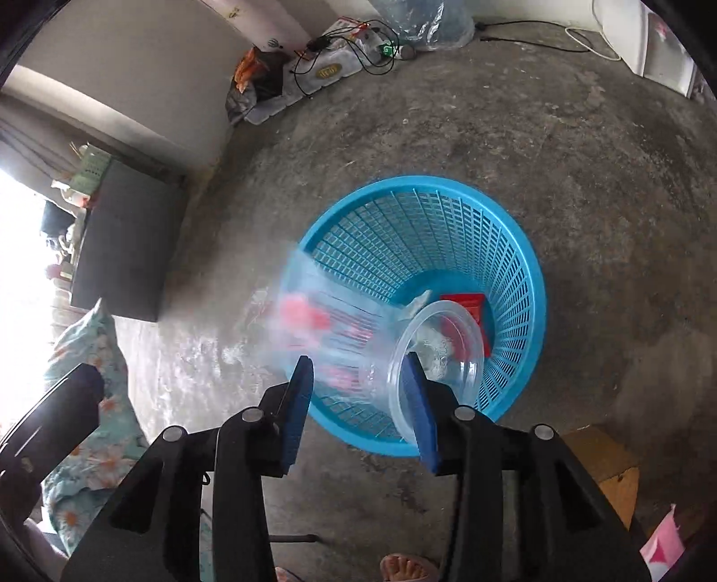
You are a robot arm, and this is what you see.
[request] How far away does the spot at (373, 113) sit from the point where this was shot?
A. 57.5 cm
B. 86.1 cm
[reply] A. 57.5 cm
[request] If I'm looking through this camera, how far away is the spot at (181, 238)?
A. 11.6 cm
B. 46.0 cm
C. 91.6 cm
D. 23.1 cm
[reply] C. 91.6 cm
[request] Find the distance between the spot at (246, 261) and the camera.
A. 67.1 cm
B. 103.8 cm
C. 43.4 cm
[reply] A. 67.1 cm
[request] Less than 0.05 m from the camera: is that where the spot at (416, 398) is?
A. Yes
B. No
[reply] B. No
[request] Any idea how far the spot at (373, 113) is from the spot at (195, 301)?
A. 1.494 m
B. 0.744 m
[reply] B. 0.744 m
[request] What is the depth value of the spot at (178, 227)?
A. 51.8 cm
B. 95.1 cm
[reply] B. 95.1 cm
